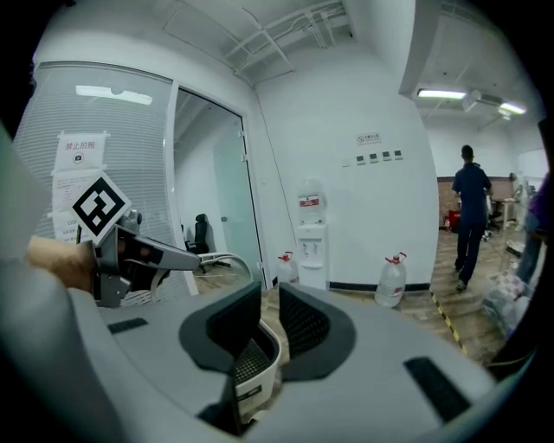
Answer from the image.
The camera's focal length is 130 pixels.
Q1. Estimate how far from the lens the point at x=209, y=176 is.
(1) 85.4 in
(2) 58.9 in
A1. 1

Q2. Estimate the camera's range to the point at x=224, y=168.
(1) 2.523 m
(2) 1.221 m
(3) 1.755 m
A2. 3

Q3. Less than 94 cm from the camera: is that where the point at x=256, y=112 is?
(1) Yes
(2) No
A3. 2

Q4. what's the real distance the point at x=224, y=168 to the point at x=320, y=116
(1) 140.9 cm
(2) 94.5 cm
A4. 1

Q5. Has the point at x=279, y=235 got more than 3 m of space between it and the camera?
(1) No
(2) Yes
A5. 1

